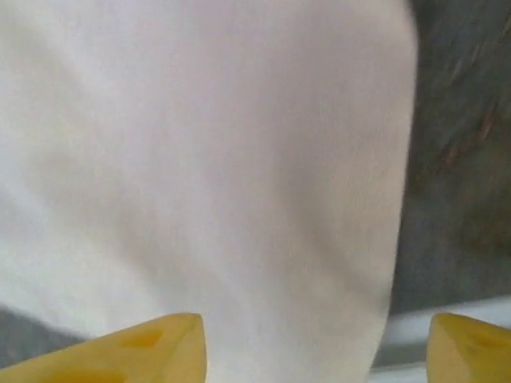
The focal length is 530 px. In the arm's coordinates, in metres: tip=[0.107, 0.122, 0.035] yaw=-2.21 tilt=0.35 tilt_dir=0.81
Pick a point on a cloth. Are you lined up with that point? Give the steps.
Cloth: at (145, 32)
Where the gripper would land: (354, 258)
Error right in the picture ≈ -0.047 m
Error up in the picture ≈ 0.046 m
Picture right, in the arm's axes = (cos(yaw), sin(yaw)) = (cos(-2.21), sin(-2.21)) = (-0.597, -0.803)
Picture up, in the arm's axes = (-sin(yaw), cos(yaw)) = (0.803, -0.597)
Move = error right * picture right + error up * picture up = -0.047 * (-0.597, -0.803) + 0.046 * (0.803, -0.597) = (0.065, 0.010) m
Goal = tip + move = (0.107, 0.122) + (0.065, 0.010) = (0.172, 0.132) m
Distance to move = sqrt(0.065^2 + 0.010^2) = 0.066 m
Lined up (within 0.02 m)? 0.066 >= 0.02, so no
